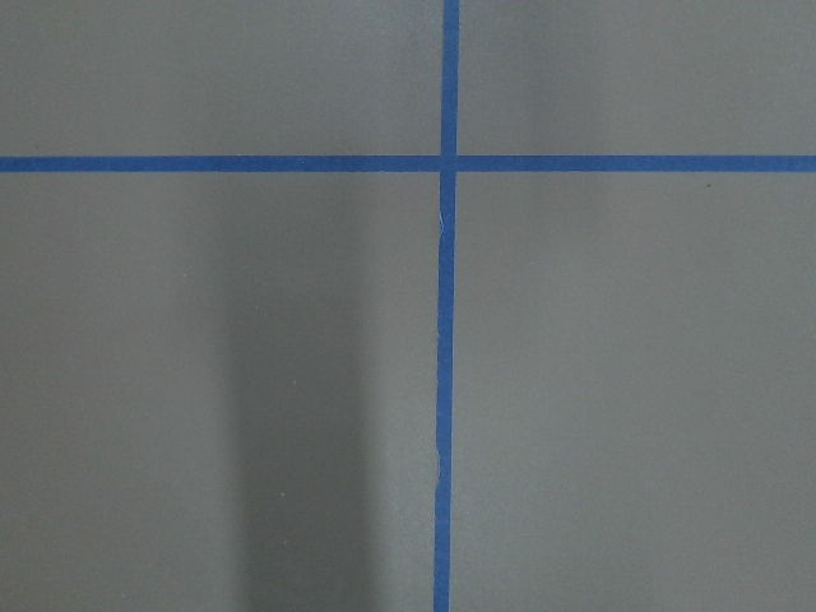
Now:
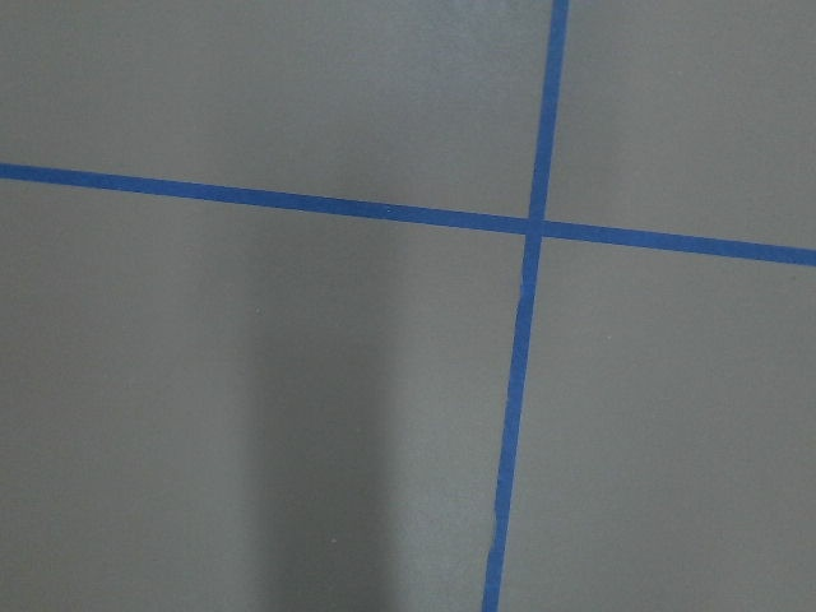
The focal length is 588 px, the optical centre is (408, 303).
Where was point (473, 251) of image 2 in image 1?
[390, 194]
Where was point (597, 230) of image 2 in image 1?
[510, 160]
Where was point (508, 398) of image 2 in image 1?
[438, 337]
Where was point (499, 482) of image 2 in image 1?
[438, 422]
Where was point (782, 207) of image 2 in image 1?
[692, 118]
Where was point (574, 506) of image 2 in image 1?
[515, 439]
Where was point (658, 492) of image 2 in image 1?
[597, 417]
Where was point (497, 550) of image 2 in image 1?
[443, 489]
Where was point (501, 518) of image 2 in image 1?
[444, 457]
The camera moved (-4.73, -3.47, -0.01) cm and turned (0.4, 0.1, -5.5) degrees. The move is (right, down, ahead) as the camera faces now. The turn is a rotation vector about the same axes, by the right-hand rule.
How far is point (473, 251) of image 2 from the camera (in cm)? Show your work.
Match in image 1: (390, 194)
Lens distortion: small
Corrected for the turn = (390, 194) rotated by (-0.4, -0.1, 5.5) degrees = (399, 197)
Shift in x = 399 - 473 = -74 px
Pixels from centre = 399 - 408 = -9 px
Depth = (focal length * move right - pixels from centre * move ahead) / shift = (588 * (-4.73) - (-9) * (-0.01)) / (-74) = (-2781.24 - 0.09) / (-74) = -2781.33 / (-74) = 37.6 cm
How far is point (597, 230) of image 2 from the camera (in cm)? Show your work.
Match in image 1: (510, 160)
Lens distortion: small
Corrected for the turn = (510, 160) rotated by (-0.4, -0.1, 5.5) degrees = (522, 175)
Shift in x = 522 - 597 = -75 px
Pixels from centre = 522 - 408 = 114 px
Depth = (focal length * move right - pixels from centre * move ahead) / shift = (588 * (-4.73) - 114 * (-0.01)) / (-75) = (-2781.24 - (-1.14)) / (-75) = -2780.1 / (-75) = 37.1 cm
